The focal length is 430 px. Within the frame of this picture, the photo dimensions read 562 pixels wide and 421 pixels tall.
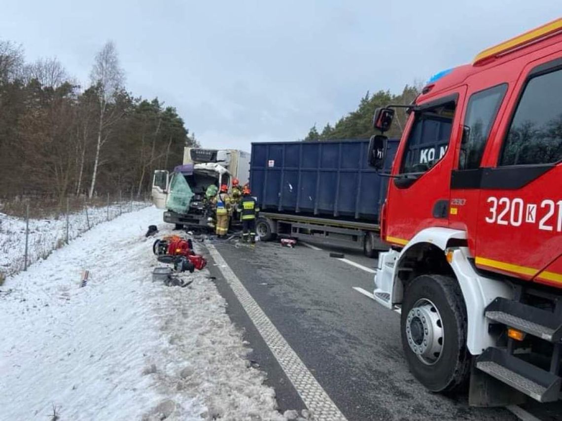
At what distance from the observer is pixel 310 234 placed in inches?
545

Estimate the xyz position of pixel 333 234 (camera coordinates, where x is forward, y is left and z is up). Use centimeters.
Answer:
(1314, -160, -74)

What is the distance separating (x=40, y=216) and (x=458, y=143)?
2074 cm

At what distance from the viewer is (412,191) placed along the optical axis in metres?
4.20

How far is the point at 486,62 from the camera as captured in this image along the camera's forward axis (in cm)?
349

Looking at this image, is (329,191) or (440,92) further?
(329,191)

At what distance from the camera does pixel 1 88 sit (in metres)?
29.0

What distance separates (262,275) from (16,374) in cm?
445

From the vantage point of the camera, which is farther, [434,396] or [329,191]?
[329,191]

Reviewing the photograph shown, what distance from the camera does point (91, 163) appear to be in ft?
117

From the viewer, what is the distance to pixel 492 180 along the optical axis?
305 centimetres

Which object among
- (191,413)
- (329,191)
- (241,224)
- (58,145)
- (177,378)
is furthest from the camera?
(58,145)

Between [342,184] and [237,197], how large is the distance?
4005 millimetres

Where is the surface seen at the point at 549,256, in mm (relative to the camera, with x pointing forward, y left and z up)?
(2545, -1572, -267)

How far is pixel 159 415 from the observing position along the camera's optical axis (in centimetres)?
288

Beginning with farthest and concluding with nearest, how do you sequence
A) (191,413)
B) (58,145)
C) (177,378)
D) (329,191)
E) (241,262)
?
(58,145) > (329,191) > (241,262) > (177,378) > (191,413)

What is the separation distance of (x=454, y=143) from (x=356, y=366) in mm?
2232

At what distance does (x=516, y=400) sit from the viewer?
10.4 feet

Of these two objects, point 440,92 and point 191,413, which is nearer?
point 191,413

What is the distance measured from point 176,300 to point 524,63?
15.5 feet

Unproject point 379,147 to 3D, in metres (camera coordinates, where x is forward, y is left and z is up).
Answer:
(4.68, -1.06, 0.68)

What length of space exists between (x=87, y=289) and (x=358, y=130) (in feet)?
133

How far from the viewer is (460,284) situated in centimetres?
318
